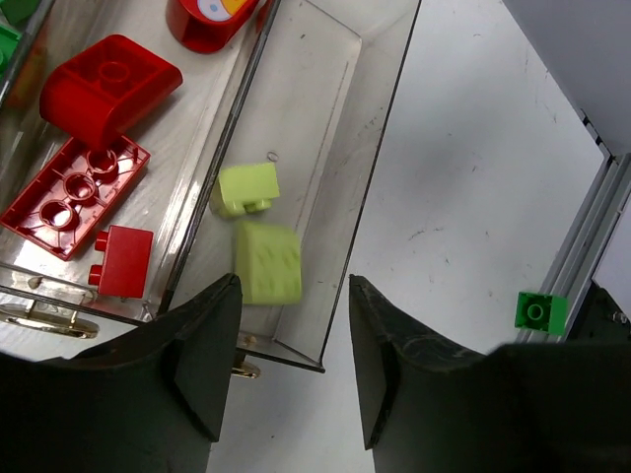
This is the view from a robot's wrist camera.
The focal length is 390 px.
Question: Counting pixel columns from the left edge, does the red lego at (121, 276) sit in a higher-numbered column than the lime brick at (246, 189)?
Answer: no

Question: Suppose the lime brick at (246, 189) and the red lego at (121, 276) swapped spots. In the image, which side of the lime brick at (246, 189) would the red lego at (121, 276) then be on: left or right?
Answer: right

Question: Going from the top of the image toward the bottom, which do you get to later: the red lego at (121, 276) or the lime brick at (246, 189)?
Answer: the red lego

